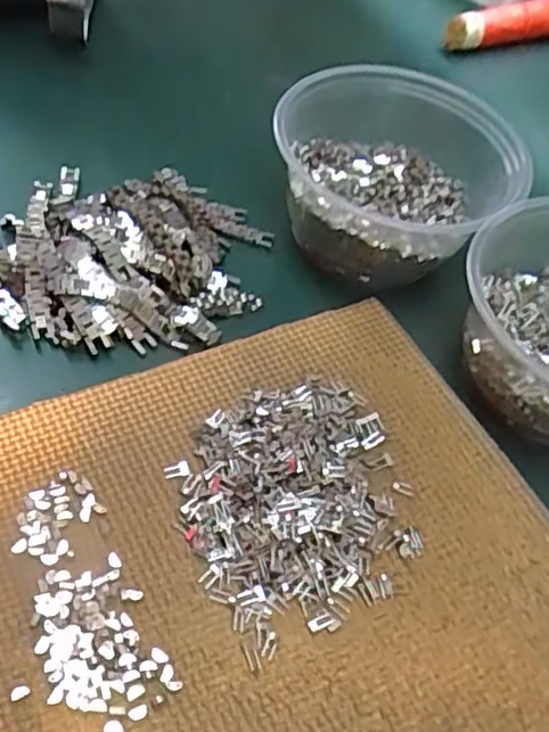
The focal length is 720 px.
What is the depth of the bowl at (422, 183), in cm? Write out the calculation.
Opposite edges: (286, 177), (532, 177)
Actual size ≈ 13.8 cm
Size in the image = 532 - 286 = 246 px
Distance from the camera = focal length × actual size / size in the image = 720 × 13.8 / 246 = 40.4 cm
